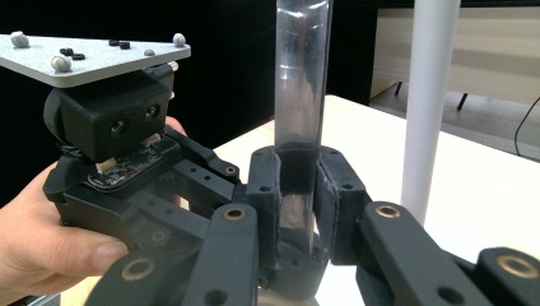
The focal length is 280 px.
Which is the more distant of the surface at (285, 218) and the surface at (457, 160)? surface at (457, 160)
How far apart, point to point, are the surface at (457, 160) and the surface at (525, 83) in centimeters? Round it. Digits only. 115
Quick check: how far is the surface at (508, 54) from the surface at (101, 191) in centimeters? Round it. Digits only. 157
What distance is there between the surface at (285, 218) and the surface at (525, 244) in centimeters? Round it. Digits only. 33
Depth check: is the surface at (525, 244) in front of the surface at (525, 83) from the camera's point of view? yes
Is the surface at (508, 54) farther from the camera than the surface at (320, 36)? yes
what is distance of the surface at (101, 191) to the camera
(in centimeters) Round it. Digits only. 13
